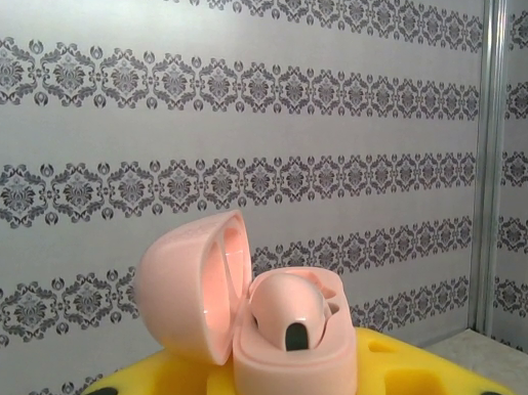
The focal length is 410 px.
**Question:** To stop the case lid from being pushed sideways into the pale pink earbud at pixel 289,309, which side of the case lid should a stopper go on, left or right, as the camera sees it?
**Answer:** right

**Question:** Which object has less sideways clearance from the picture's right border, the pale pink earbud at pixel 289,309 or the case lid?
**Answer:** the pale pink earbud

